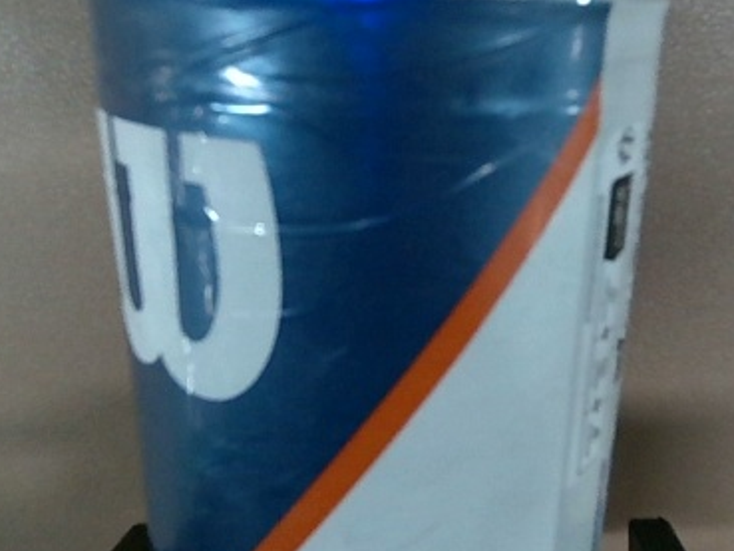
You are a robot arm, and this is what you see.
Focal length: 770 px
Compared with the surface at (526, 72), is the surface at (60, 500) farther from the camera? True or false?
true
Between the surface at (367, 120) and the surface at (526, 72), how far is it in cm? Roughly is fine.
about 2cm
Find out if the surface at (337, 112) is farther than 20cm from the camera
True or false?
false
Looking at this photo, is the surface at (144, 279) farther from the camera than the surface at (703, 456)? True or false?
false
